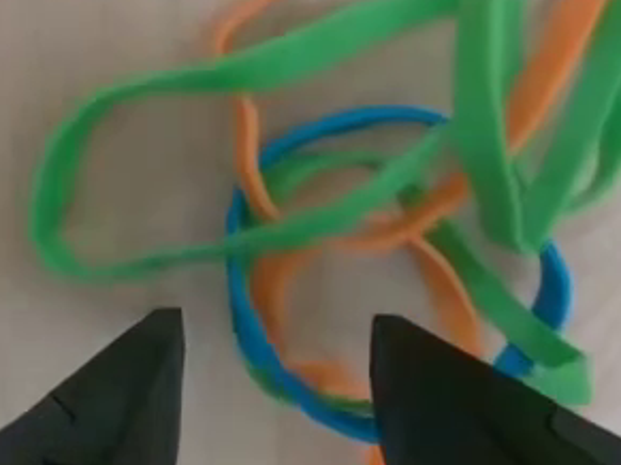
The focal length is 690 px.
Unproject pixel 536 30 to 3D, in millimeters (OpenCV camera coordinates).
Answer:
(34, -31, 109)

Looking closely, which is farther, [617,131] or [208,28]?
[617,131]

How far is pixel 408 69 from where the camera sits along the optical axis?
0.106 metres

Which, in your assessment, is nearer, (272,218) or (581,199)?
(272,218)

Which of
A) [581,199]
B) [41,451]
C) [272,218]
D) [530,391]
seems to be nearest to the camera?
[41,451]

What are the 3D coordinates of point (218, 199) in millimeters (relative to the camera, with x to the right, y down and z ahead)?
(-14, -5, 104)

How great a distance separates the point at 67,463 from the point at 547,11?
9.2cm

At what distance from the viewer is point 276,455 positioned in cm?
13.0

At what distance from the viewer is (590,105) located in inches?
4.45

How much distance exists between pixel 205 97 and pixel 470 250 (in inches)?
2.10

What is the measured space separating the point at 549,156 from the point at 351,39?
38mm

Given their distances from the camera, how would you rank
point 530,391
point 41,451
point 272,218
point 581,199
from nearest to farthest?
point 41,451
point 530,391
point 272,218
point 581,199

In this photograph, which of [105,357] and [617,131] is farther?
[617,131]

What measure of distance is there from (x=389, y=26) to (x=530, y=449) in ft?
0.195

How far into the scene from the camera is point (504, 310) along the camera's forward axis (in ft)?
0.403

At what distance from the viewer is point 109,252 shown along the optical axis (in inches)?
4.00

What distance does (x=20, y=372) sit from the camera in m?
0.105

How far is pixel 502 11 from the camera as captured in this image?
99mm

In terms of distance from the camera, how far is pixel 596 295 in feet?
0.464

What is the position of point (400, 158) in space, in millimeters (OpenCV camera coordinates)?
(13, -11, 103)

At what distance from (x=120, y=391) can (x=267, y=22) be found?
5.4 centimetres

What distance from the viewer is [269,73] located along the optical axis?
0.316 feet
